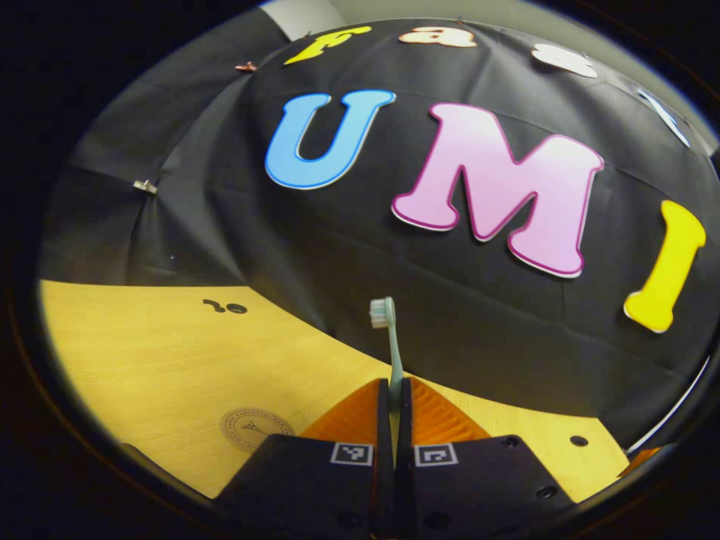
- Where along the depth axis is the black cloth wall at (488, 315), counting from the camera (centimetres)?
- approximately 38.7 cm
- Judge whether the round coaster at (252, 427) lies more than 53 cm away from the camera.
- no
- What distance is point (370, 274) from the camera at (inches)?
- approximately 19.4 in
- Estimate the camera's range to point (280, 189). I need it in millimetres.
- approximately 548 mm
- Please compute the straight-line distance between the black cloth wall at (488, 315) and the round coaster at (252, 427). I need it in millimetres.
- approximately 436 mm
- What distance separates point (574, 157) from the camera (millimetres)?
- approximately 267 mm
